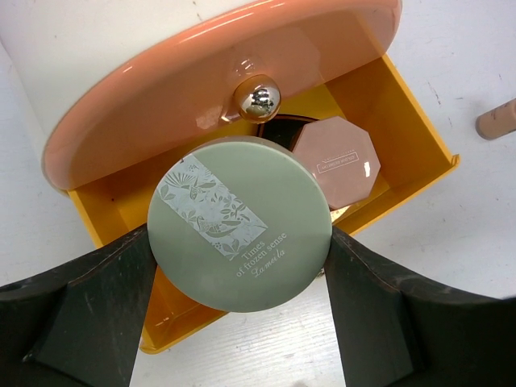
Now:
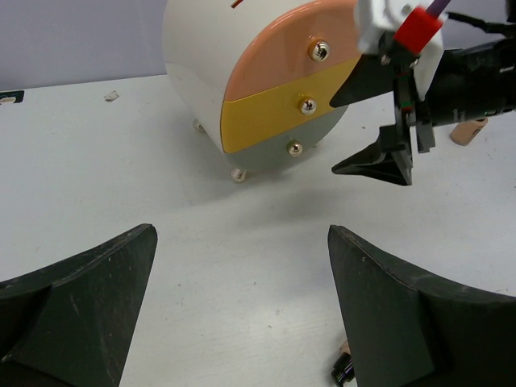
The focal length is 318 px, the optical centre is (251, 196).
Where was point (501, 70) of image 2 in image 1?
moved
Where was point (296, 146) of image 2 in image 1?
hidden
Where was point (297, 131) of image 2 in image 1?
hidden
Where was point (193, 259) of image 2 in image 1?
hidden
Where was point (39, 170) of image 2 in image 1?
out of view
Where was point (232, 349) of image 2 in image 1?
out of view
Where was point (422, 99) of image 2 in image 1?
out of view
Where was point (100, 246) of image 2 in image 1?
on the gripper
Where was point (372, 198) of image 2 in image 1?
hidden
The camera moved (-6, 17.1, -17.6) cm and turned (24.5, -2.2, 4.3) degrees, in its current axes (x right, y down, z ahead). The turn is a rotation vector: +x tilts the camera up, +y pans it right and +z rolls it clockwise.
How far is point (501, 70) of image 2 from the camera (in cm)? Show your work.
Match in image 1: it moved, so can't triangulate
Estimated depth: about 22.7 cm
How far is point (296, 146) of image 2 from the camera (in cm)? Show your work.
Match in image 1: hidden, so can't triangulate
Estimated depth: about 45.6 cm
